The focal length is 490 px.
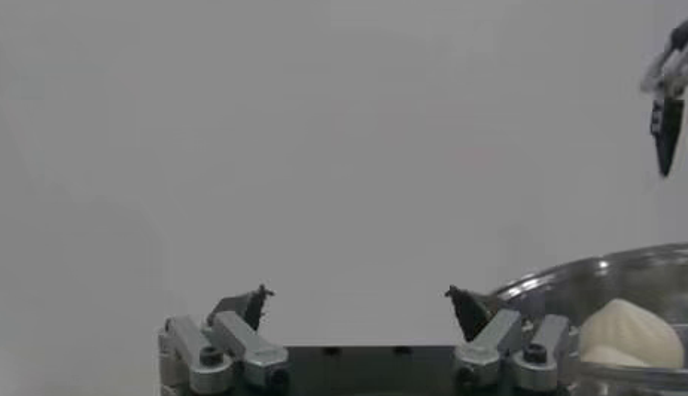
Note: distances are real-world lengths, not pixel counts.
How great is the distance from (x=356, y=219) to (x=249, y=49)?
0.909ft

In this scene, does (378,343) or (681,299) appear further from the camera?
(378,343)

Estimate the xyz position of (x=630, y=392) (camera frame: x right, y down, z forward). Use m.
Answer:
(0.133, 0.090, 0.231)

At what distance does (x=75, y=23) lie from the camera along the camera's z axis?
2.131 feet

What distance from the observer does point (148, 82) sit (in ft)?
2.169

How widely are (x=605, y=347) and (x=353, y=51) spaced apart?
0.473 m

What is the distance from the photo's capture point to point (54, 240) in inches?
26.29

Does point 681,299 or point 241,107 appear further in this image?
point 241,107

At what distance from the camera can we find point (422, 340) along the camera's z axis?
2.293 ft

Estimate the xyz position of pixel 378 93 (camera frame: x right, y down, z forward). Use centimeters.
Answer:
(4.8, -14.6, 67.9)

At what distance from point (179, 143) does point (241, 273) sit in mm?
199

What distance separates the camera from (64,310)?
67.5 centimetres

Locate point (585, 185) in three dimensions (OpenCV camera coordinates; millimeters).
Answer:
(341, -18, 694)

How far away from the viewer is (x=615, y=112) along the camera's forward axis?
69.3 centimetres

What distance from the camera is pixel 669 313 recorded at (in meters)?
0.429

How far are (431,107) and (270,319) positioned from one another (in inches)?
14.61

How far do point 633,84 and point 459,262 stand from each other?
35.3cm

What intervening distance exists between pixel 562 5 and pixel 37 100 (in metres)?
0.739

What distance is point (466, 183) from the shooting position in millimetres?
690

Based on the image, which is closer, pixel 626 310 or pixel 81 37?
pixel 626 310

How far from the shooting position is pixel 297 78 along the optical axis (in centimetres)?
67.2
